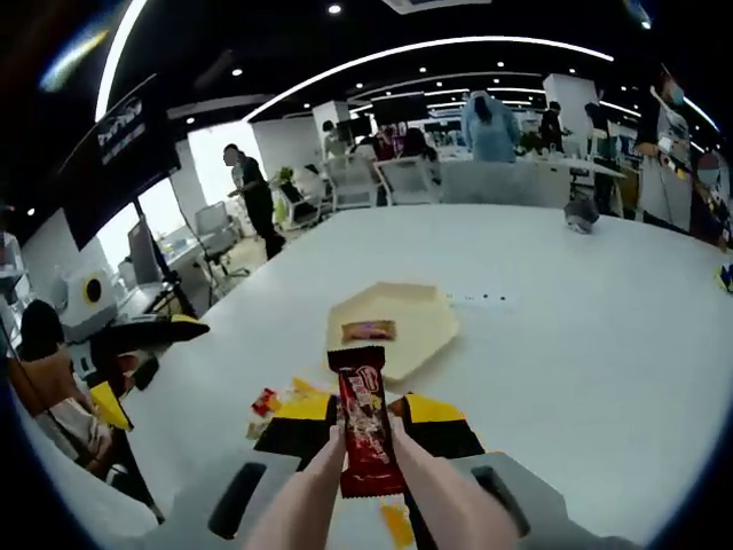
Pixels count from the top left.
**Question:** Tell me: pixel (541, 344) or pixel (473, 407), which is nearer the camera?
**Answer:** Pixel (473, 407)

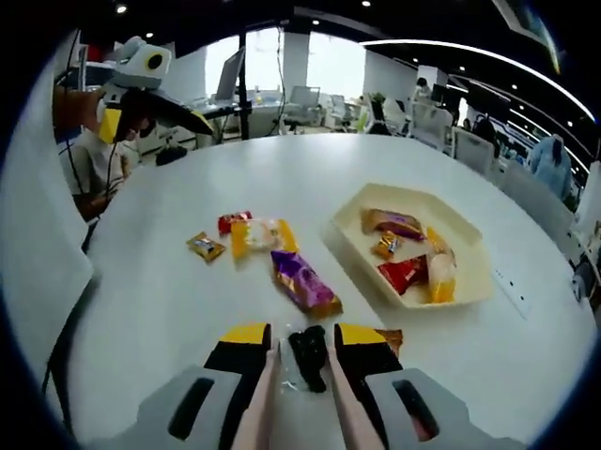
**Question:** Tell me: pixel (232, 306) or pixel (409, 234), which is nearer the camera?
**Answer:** Pixel (232, 306)

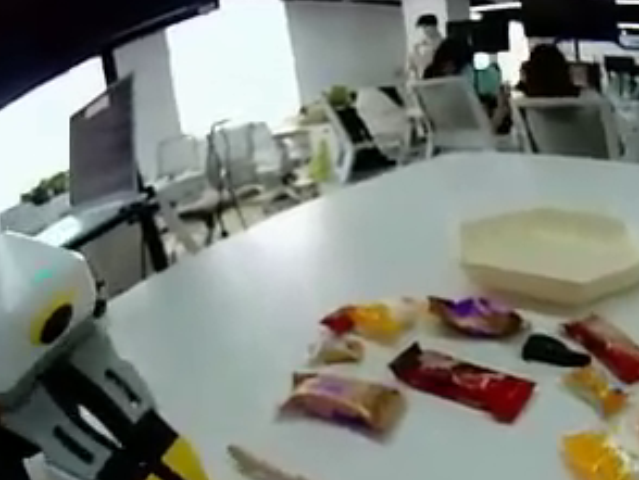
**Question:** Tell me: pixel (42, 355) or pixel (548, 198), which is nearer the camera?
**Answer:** Pixel (42, 355)

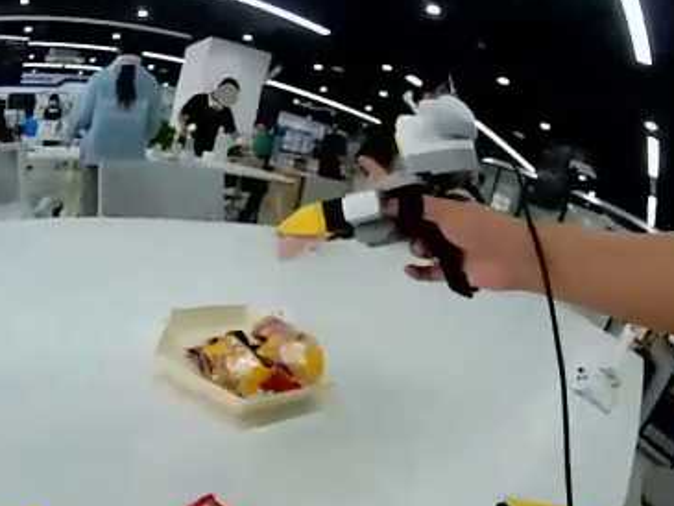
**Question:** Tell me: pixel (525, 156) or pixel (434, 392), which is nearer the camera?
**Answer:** Pixel (434, 392)

